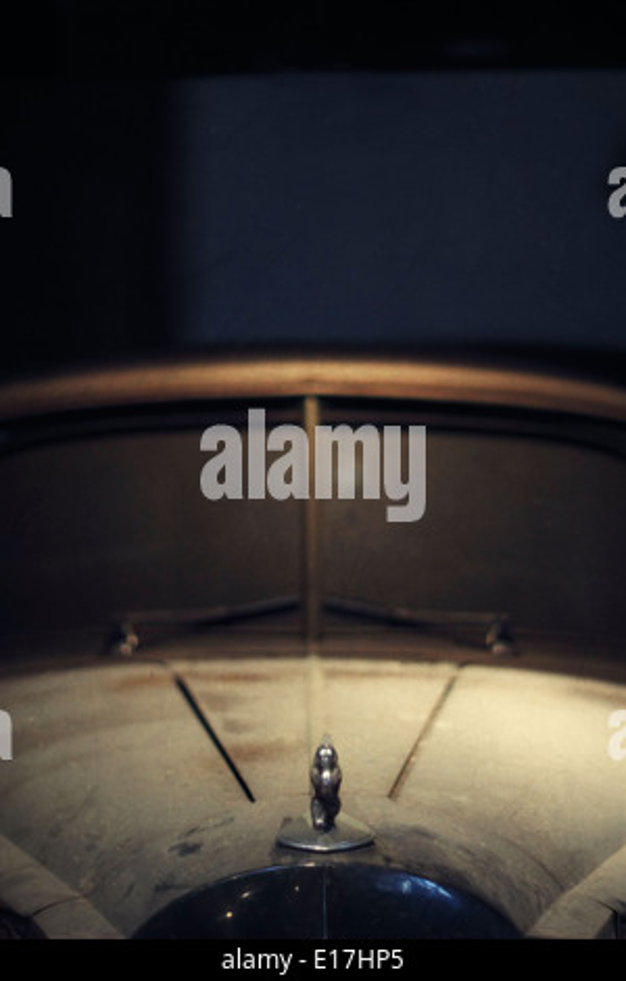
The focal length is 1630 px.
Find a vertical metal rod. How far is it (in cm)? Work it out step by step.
Position in the image: (311, 537)
Opposite edges: (309, 648), (311, 395)
Apparent span = √((311 - 309)² + (648 - 395)²) = 253 px
True span ≈ 31.5 cm
Depth = focal length · true span / apparent span = 1630 · 31.5 / 253 = 202.9 cm
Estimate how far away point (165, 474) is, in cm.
207.2
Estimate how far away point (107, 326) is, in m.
2.692
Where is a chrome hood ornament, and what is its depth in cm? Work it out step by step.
Position in the image: (324, 810)
Opposite edges: (324, 850), (326, 737)
Apparent span = √((326 - 324)² + (850 - 737)²) = 113 px
True span ≈ 10.5 cm
Depth = focal length · true span / apparent span = 1630 · 10.5 / 113 = 151.5 cm
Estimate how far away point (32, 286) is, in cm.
270.0
